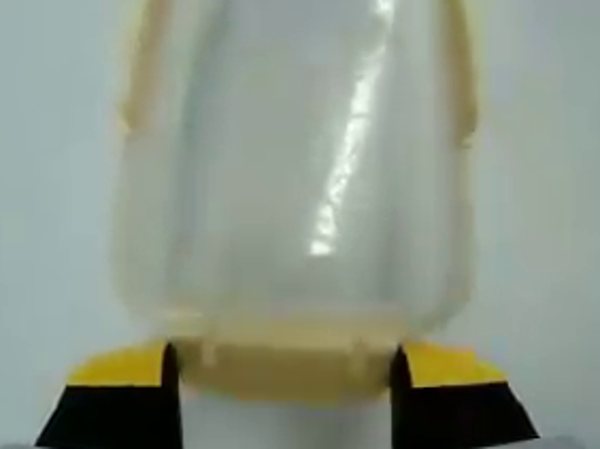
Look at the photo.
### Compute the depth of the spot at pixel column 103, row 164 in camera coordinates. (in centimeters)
22.2 centimeters.

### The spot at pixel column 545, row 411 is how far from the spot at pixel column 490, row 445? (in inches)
6.4 inches.

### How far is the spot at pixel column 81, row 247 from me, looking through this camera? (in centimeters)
21.3 centimeters.

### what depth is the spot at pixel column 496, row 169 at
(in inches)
8.6 inches.

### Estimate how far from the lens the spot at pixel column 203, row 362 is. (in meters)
0.122 meters.

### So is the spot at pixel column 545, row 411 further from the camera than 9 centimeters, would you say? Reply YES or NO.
YES.

